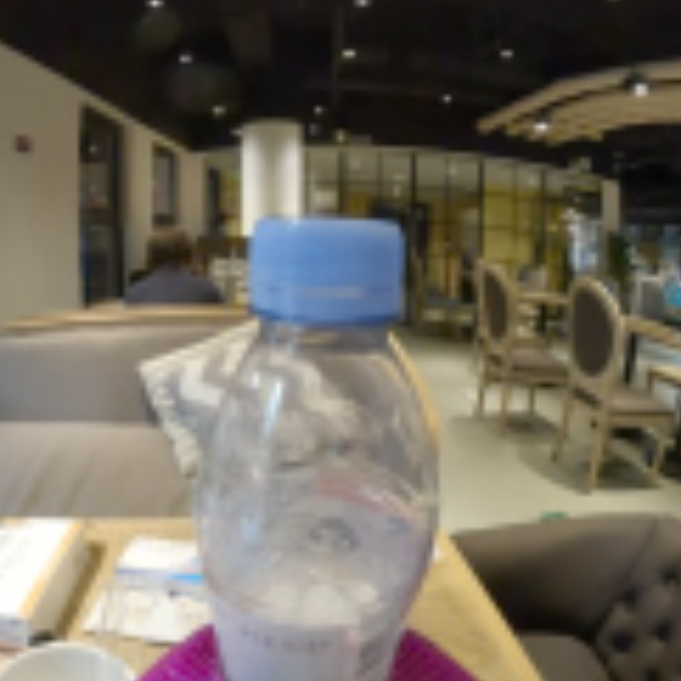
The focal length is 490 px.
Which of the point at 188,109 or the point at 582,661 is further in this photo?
the point at 188,109

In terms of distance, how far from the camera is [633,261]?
603.1cm

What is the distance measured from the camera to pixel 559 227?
20.975 feet

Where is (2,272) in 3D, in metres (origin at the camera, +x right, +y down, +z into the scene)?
(-1.836, -0.465, 2.242)

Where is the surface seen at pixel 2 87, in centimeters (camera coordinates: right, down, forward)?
(-179.2, -154.5, 194.8)

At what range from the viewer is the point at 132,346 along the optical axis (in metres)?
1.399

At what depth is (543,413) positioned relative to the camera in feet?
10.722

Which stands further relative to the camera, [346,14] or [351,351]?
[346,14]

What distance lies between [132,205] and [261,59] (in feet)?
6.282

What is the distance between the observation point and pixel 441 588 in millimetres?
454

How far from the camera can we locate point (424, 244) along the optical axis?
6428mm

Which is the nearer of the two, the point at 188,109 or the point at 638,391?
the point at 638,391

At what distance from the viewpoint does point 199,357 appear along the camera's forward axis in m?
1.303

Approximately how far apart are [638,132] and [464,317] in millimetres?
3338

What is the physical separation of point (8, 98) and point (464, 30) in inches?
131.31

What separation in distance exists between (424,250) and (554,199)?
2.093 m

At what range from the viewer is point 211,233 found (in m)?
6.433
